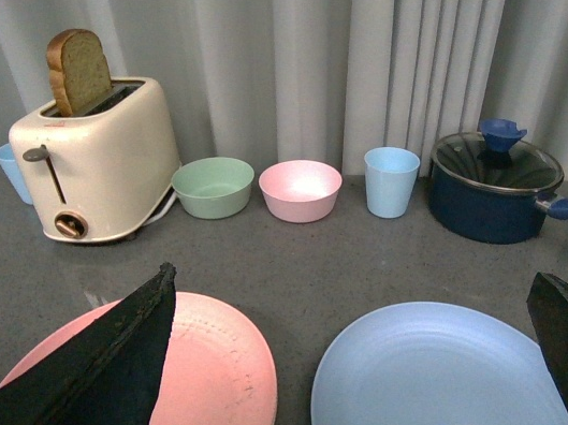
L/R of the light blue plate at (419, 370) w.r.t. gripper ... right
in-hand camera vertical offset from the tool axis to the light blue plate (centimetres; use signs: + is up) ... -27.0
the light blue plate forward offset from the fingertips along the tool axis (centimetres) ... 17.8
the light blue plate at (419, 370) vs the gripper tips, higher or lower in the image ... lower
